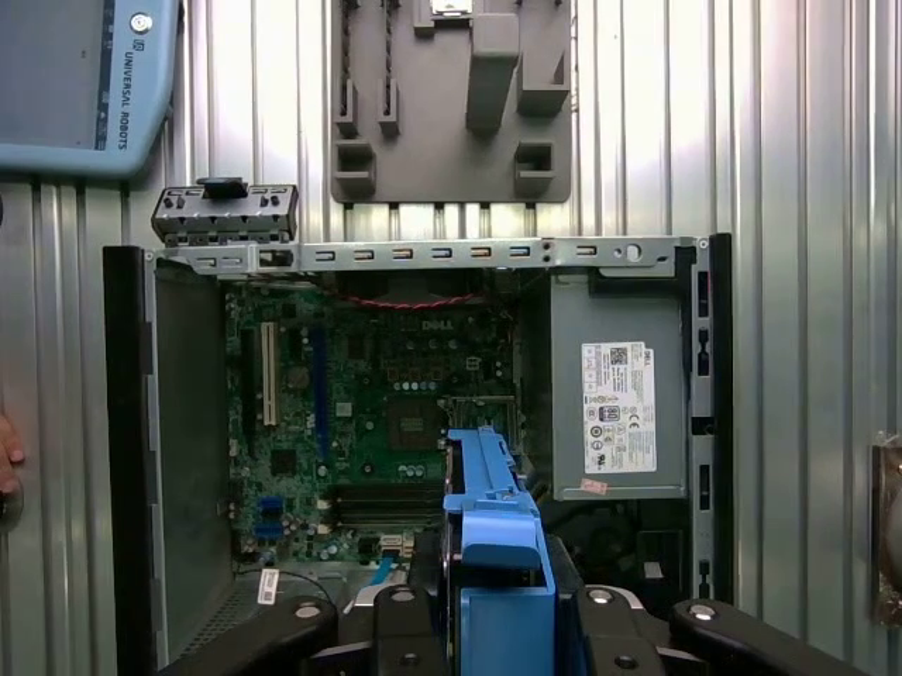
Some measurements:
- grip width for the white sticker at (618, 369): 4.2 cm.
- true length of the white sticker at (618, 369): 7.6 cm.
- the white sticker at (618, 369) distance from lens: 32.9 cm.
